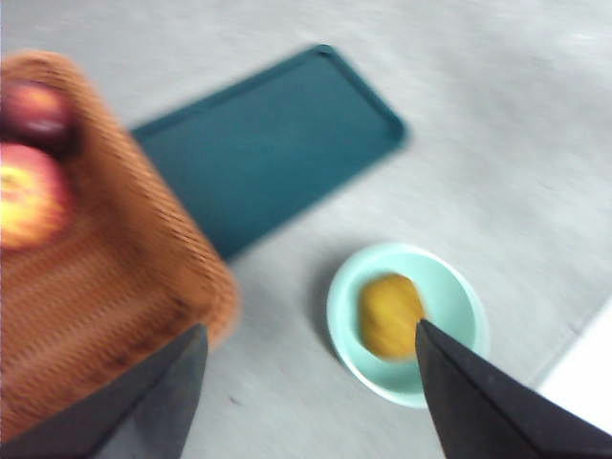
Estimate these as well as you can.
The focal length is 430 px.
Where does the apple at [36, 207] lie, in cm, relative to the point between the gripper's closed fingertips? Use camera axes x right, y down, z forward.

[-19.1, -4.5, 17.7]

